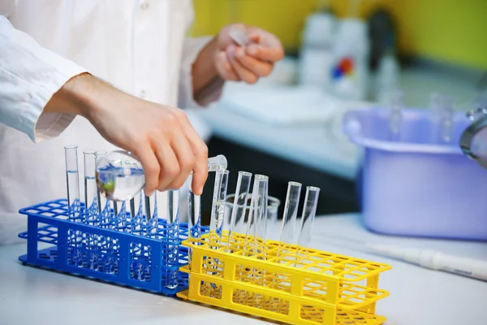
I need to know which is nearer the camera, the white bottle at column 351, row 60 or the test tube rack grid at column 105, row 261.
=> The test tube rack grid.
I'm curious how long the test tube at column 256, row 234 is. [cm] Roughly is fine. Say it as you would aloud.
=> Fourteen centimetres.
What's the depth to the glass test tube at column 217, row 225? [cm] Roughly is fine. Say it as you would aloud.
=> One hundred twenty-seven centimetres.
